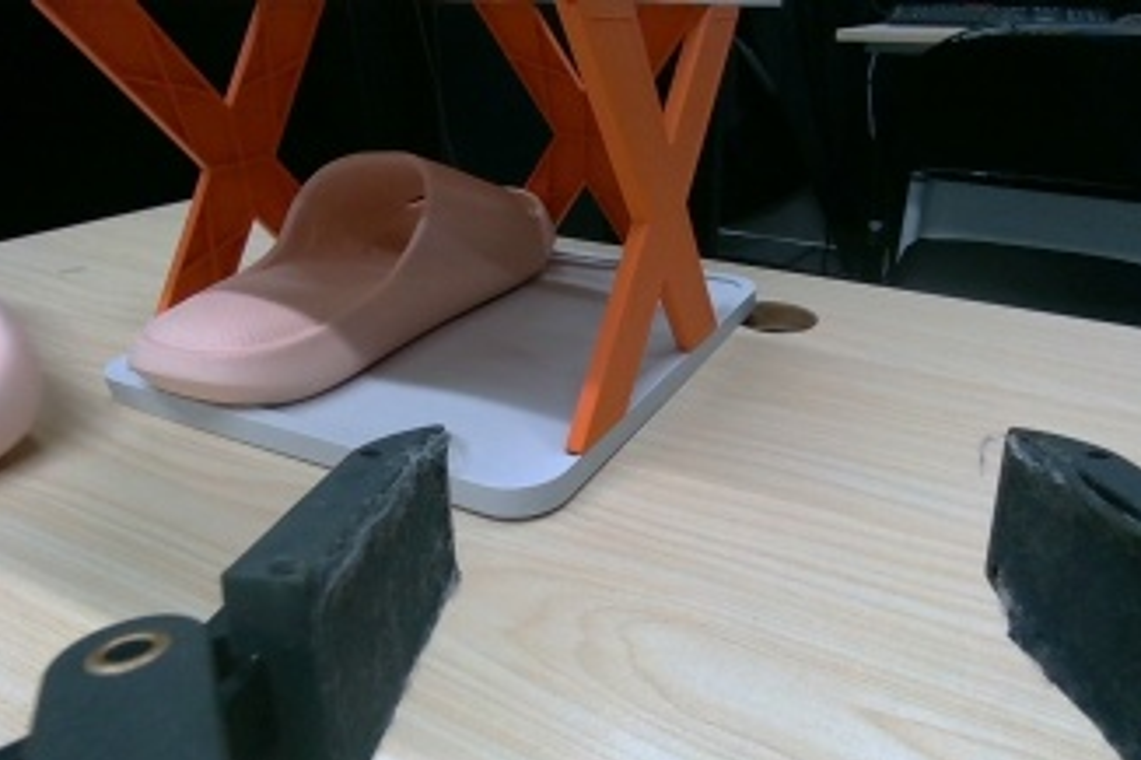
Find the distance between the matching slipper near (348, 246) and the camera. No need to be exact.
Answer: 41 cm or so.
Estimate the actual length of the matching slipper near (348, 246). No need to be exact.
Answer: Probably 20 cm.
